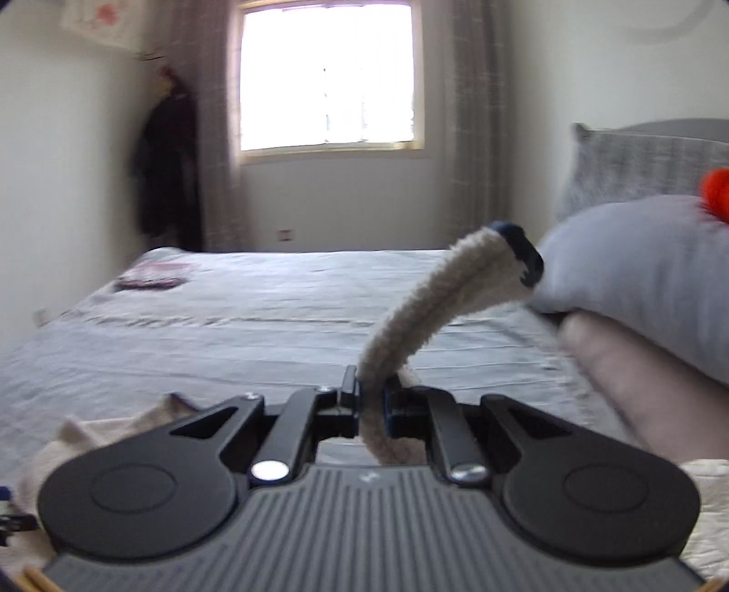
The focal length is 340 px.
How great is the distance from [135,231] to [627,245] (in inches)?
98.89

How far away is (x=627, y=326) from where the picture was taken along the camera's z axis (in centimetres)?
41.3

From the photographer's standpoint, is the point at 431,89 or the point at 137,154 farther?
the point at 431,89

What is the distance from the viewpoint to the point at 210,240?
217.2 cm

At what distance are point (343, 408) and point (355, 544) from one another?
5.6cm

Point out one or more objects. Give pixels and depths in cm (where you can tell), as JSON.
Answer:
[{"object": "dark coat", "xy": [166, 169], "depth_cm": 181.2}, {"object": "cream quilt", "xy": [706, 510]}]

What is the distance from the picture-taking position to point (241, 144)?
216.7 centimetres

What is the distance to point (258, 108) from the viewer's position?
212.3cm

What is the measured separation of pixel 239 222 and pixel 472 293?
233.9 centimetres

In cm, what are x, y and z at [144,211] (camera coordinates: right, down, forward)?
(-152.4, -55.8, 187.1)

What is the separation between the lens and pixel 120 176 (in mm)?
1643

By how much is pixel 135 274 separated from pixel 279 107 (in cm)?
169.5

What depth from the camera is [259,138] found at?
220.5 centimetres

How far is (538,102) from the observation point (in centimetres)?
160.6

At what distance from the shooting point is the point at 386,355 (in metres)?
0.106

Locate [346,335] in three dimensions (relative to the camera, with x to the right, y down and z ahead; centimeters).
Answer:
(-4.9, 9.1, 73.5)

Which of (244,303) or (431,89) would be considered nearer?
(244,303)

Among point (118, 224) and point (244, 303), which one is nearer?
point (244, 303)
